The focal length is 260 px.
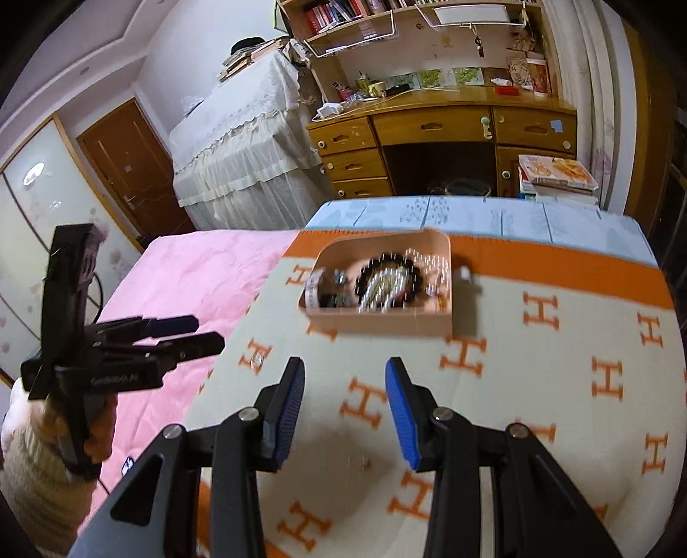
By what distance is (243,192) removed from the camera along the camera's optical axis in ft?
4.847

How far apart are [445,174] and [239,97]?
1263 mm

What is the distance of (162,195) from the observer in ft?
8.205

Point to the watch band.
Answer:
(313, 288)

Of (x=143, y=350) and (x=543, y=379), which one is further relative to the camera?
(x=543, y=379)

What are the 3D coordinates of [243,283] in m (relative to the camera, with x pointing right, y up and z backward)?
(-0.285, 0.034, -0.705)

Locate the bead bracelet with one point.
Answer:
(387, 274)

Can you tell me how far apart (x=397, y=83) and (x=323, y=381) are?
1.568 m

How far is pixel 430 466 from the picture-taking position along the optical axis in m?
0.061

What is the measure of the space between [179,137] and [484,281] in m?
2.439

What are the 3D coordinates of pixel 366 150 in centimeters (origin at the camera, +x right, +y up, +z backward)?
(9.9, 65.8, -106.1)

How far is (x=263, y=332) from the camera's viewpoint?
0.369 meters

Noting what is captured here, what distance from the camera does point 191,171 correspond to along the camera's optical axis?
1614mm

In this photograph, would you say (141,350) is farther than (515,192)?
No

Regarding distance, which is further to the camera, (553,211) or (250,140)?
(250,140)

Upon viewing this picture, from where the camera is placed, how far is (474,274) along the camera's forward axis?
30.3cm

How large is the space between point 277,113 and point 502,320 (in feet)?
4.514

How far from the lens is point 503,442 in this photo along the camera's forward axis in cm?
6.1

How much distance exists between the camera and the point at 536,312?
237mm
